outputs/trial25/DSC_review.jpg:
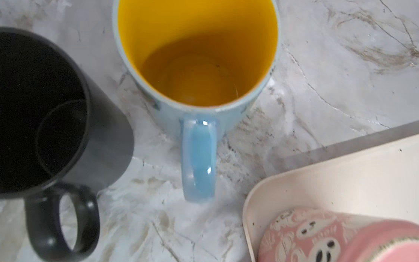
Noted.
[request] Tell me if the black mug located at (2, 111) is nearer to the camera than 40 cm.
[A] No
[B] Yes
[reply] B
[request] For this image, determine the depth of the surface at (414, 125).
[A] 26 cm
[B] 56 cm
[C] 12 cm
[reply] A
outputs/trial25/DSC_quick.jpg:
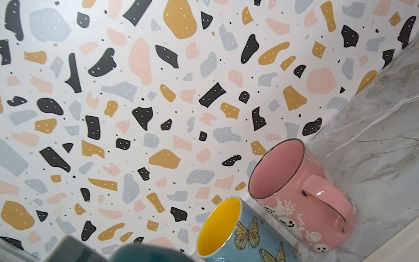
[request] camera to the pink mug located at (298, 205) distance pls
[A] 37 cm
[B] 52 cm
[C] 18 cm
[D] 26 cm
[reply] D
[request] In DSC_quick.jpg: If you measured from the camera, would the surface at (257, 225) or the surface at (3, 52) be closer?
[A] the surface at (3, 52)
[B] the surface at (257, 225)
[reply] B
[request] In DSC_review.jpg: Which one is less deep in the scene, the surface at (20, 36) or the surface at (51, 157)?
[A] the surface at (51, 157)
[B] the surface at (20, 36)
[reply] B
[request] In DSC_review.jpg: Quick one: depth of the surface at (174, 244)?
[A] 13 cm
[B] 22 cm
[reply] B
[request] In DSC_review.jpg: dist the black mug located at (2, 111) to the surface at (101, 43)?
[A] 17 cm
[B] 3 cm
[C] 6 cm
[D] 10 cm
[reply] D
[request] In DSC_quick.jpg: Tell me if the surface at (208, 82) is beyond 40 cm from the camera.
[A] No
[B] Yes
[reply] B
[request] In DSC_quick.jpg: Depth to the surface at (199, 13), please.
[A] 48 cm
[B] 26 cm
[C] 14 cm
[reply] A
